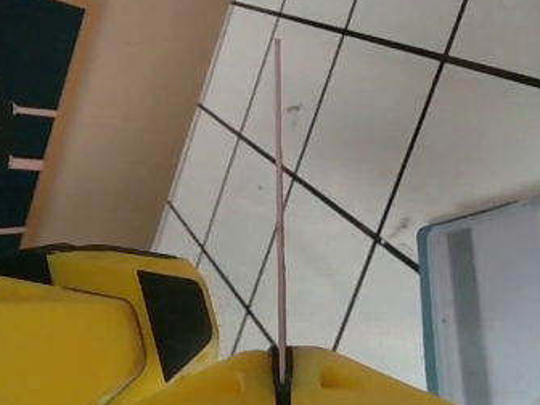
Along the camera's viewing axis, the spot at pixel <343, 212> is 37.3 centimeters out.
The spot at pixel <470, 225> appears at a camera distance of 27.0 centimeters.
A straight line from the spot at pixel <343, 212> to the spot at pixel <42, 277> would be 21.8 centimeters long.
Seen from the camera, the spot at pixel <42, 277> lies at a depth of 18.3 centimeters.
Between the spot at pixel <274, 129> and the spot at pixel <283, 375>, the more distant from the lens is the spot at pixel <274, 129>.
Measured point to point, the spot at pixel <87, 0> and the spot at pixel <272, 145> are 27.4 centimeters apart.
